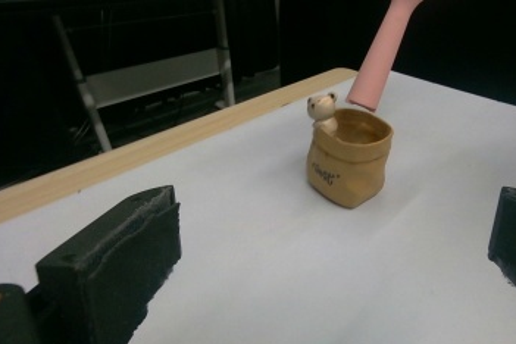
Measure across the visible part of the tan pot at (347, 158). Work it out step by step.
True span: about 7.4 cm
Opposite edges: (311, 148), (383, 166)
Apparent span = sqrt((383 - 311)^2 + (166 - 148)^2) = 74 px
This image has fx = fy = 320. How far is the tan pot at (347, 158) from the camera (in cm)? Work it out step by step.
Depth = focal length * true span / apparent span = 320 * 7.4 / 74 = 32.0 cm
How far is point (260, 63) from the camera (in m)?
2.241
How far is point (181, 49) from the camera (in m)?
1.690
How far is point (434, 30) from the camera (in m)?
0.795
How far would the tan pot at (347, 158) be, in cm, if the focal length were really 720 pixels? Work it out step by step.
Depth = focal length * true span / apparent span = 720 * 7.4 / 74 = 72.0 cm
